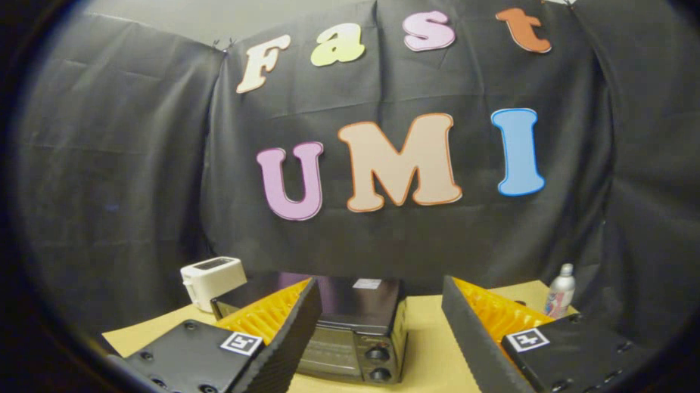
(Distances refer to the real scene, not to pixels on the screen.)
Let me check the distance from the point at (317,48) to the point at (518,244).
109 centimetres.
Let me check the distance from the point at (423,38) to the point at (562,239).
93 centimetres.
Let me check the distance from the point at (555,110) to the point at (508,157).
27 centimetres.
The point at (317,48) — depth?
82 centimetres.
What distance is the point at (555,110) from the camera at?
54 centimetres.
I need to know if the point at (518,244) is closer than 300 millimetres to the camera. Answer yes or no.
No.
